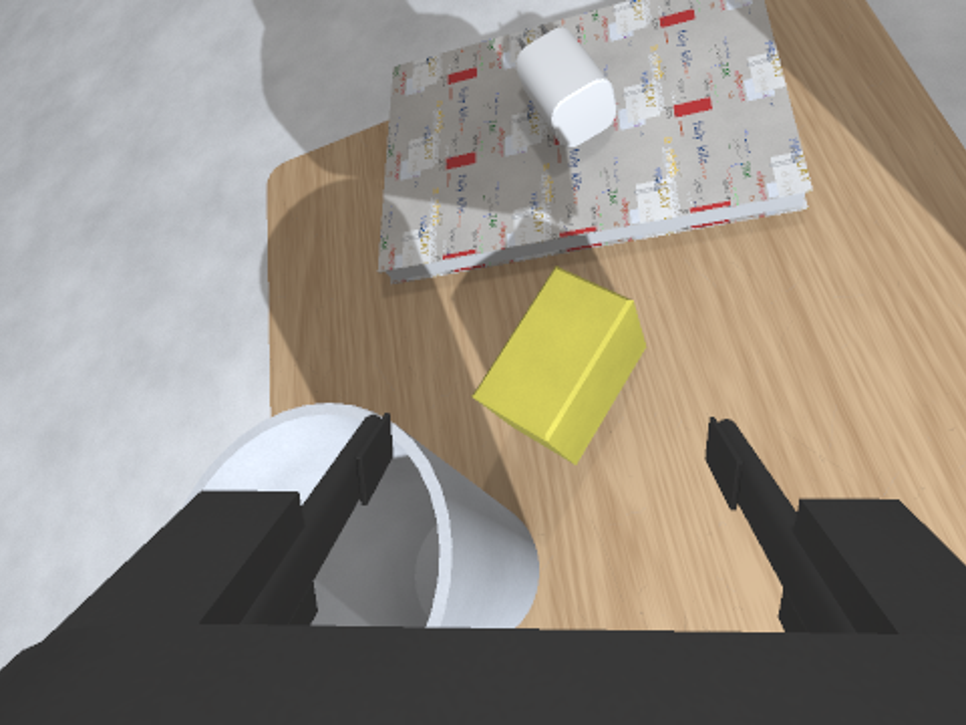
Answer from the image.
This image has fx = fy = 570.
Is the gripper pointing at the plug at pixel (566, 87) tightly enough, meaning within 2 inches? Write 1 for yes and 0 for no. 0
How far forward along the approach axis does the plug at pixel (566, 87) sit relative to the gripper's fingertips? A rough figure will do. 6 inches
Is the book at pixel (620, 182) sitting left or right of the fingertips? right
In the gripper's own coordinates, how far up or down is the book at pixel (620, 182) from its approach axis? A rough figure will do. 2 inches up
